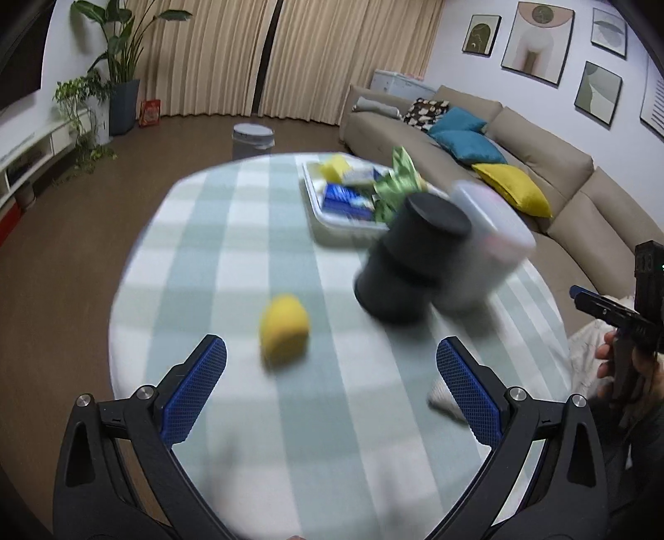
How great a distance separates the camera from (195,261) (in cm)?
24.1

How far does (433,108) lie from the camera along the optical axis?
1.71 meters

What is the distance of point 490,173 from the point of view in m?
1.02

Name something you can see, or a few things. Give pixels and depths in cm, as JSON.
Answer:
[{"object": "sofa", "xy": [519, 137], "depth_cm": 109.2}, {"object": "white tray", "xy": [316, 200], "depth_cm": 31.9}]

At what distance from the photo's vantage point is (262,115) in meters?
2.40

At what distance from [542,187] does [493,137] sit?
54.0 cm

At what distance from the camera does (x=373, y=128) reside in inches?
59.79

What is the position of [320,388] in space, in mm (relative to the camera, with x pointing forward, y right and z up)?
(181, -8, -95)

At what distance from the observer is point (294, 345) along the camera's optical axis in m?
0.18

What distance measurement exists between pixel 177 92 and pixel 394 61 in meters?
2.41

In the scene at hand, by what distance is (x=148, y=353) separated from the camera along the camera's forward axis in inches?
6.26

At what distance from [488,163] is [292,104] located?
2.14 metres

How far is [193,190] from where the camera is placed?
13.14 inches

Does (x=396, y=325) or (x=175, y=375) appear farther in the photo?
(x=396, y=325)

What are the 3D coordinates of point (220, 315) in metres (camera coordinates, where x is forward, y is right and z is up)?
(0.205, -0.095, -0.044)

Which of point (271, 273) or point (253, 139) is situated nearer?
point (271, 273)

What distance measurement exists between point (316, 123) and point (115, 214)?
2.34 metres
